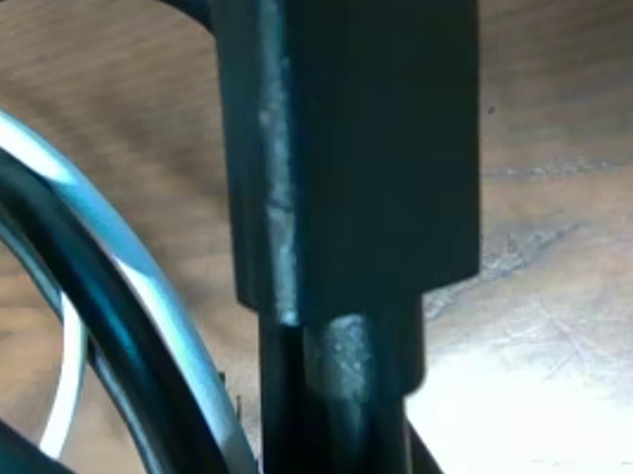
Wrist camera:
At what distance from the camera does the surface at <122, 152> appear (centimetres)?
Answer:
25.3 centimetres.
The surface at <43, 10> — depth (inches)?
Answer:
10.3 inches.
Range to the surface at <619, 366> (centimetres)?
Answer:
20.8 centimetres.
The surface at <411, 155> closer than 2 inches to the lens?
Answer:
No.
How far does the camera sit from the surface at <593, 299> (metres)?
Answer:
0.210 metres.
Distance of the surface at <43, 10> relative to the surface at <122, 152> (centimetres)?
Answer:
6.0 centimetres.
